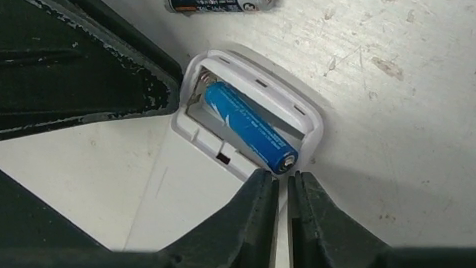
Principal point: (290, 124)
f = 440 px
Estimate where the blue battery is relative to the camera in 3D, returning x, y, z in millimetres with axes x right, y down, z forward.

(-9, 5, 146)

